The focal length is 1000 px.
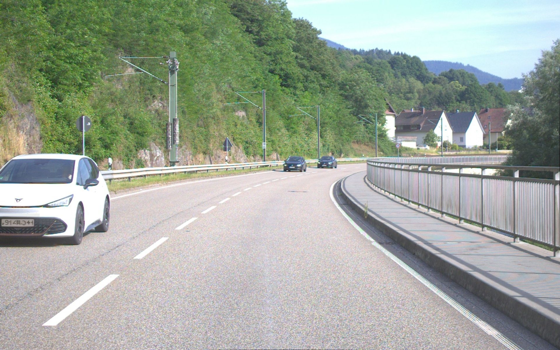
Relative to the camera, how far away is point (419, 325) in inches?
359

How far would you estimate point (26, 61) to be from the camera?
58.5m

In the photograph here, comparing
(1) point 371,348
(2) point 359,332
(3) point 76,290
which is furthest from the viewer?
(3) point 76,290

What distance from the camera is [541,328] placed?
28.6ft

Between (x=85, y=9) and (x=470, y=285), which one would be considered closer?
(x=470, y=285)

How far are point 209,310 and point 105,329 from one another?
1.46m

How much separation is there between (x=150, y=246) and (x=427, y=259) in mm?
4665

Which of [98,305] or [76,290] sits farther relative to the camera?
[76,290]

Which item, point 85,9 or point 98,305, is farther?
point 85,9

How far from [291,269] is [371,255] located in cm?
252

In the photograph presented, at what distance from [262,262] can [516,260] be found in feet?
12.0

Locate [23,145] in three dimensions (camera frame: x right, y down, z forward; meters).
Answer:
(-13.61, -1.38, 53.49)

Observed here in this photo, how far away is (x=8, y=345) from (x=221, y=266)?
6.19 m

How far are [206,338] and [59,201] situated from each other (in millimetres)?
9435

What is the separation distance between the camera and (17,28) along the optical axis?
56.4 metres

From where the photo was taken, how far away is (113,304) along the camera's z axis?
10.3 metres

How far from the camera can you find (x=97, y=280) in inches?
468

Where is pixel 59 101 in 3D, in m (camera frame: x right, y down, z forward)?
(-14.35, -4.53, 65.60)

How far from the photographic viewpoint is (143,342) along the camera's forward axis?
8.20 m

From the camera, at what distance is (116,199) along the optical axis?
19.8 m

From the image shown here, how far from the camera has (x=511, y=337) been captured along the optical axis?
866 cm

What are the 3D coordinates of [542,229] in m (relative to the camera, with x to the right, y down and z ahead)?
(3.86, 0.84, 14.55)

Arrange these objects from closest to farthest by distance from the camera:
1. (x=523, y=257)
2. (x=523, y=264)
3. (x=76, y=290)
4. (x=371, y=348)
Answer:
1. (x=371, y=348)
2. (x=76, y=290)
3. (x=523, y=264)
4. (x=523, y=257)
